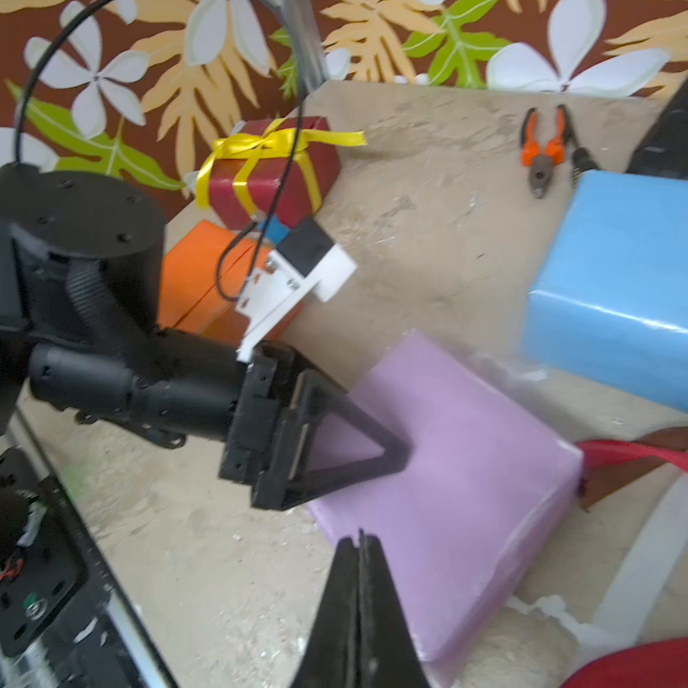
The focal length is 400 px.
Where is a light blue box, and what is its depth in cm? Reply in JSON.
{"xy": [658, 294], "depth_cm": 24.6}
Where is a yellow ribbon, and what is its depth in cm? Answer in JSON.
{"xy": [249, 147], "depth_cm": 50.9}
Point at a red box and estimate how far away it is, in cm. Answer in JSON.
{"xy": [234, 210], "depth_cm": 51.5}
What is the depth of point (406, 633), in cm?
6.6
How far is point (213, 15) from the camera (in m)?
0.634
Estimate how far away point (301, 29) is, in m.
0.735
